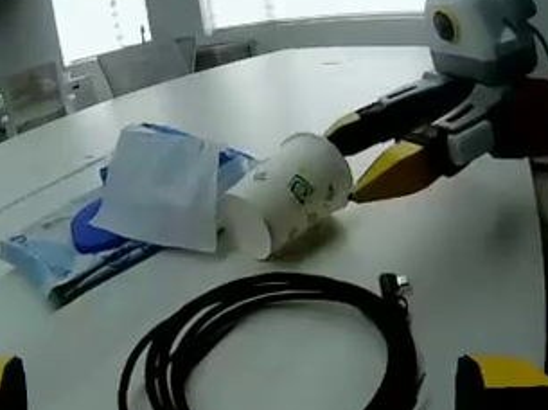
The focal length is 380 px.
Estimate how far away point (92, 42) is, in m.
3.887
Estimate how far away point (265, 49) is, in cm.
268.2
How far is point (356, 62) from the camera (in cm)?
115.6
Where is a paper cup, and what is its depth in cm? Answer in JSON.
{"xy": [295, 187], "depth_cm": 25.1}
